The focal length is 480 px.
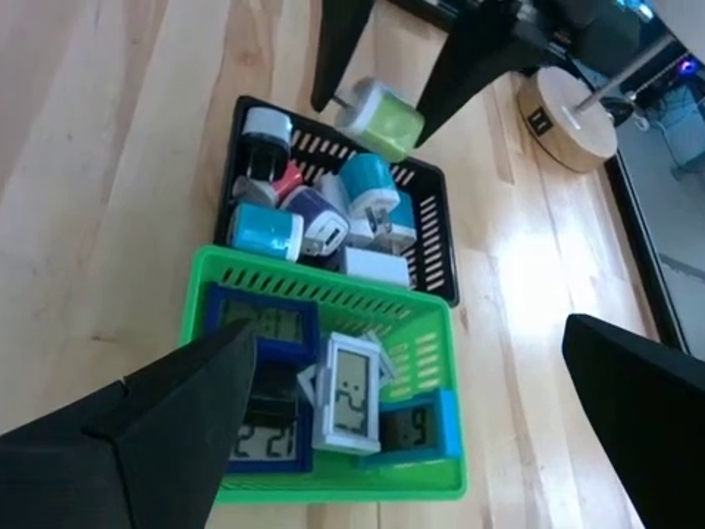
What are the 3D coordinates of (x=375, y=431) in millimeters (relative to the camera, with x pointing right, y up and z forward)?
(13, -91, 262)

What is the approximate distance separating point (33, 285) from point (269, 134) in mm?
144

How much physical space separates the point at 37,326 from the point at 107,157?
109mm

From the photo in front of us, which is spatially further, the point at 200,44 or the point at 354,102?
the point at 200,44

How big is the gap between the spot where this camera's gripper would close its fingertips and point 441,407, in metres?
0.156

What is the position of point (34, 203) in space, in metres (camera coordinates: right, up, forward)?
(-0.169, 0.032, 0.262)

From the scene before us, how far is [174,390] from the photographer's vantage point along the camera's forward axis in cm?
7.3

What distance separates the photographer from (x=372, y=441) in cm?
25.6

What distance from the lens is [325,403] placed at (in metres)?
0.257

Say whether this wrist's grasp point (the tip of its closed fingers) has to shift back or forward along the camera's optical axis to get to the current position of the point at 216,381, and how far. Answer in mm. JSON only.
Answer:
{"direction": "back", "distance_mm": 22}

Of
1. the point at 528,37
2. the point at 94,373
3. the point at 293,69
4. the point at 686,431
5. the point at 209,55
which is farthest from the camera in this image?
the point at 293,69

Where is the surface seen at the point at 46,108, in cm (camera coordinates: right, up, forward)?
(-17.9, 9.2, 28.8)

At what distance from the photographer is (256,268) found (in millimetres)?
247

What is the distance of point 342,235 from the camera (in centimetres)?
29.3

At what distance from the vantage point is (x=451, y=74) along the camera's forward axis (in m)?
0.234

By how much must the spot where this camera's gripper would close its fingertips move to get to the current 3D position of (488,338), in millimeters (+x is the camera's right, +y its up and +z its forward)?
(92, -41, 270)

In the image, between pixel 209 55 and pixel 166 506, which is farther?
pixel 209 55

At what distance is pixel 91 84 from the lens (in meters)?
0.309

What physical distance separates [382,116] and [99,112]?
188mm

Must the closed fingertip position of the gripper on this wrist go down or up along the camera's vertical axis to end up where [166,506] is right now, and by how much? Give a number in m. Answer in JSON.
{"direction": "down", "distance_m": 0.017}

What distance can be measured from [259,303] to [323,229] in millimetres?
57

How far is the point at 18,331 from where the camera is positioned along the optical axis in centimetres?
23.4

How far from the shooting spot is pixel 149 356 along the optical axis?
10.09 inches

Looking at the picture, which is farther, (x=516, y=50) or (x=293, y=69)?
(x=293, y=69)

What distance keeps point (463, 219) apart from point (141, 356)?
28.4 centimetres

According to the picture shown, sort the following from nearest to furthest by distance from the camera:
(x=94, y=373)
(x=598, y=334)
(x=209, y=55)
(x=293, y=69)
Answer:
(x=598, y=334) < (x=94, y=373) < (x=209, y=55) < (x=293, y=69)

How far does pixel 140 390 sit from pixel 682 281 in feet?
9.561
